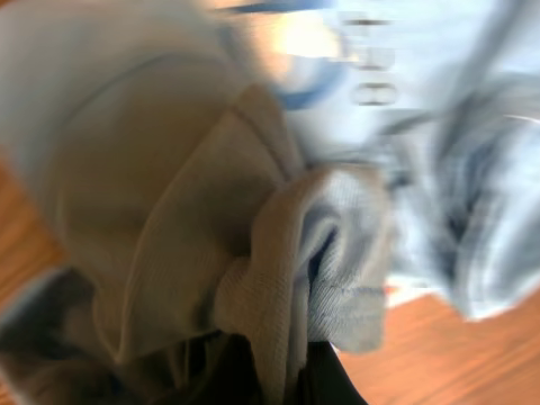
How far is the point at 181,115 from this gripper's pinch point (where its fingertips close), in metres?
0.130

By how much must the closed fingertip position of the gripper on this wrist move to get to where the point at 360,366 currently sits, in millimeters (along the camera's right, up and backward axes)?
(63, -86, -169)

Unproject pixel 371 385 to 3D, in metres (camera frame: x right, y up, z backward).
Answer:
(0.078, -0.139, -0.273)

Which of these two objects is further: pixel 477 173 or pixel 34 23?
pixel 477 173

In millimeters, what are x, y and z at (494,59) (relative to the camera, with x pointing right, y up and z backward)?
(118, 75, -184)

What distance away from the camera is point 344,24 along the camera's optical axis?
0.577 feet

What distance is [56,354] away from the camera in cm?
22.9

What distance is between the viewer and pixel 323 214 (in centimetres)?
9.8

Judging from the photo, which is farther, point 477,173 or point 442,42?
point 477,173

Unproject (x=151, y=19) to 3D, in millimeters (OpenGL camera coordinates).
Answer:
(-55, 86, -173)

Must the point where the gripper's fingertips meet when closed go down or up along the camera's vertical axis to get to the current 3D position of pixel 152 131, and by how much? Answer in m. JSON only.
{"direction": "up", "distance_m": 0.070}

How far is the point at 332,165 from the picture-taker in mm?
203

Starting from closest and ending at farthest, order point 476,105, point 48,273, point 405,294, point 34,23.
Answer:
1. point 34,23
2. point 476,105
3. point 48,273
4. point 405,294

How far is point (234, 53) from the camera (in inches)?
7.04

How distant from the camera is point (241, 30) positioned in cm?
17.5

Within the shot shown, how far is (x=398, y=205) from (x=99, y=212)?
0.546ft

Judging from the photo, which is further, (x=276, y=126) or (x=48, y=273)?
(x=48, y=273)

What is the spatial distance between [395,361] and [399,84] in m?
0.197

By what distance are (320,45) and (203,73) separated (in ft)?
0.195

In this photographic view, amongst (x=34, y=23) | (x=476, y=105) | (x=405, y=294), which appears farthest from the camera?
(x=405, y=294)

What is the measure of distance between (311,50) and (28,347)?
242 mm

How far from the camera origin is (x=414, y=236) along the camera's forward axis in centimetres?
21.9

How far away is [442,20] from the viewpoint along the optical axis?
178mm

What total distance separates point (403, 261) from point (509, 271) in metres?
0.063

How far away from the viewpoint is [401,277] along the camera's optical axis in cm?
22.8

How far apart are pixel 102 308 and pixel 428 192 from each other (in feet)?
0.643

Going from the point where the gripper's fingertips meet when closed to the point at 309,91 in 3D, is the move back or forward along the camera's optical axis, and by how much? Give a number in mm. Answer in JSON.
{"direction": "forward", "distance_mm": 92}
